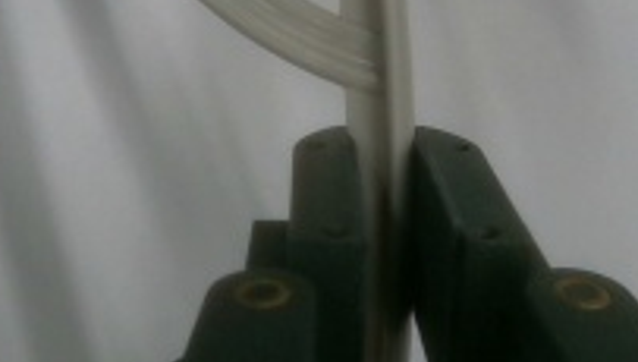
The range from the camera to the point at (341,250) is 7.2 cm.
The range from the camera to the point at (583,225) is 17.4 cm.
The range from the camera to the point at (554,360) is 6.2 cm.
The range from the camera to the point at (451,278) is 7.5 cm.
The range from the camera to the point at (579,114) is 17.5 cm.
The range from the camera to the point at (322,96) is 16.0 cm.
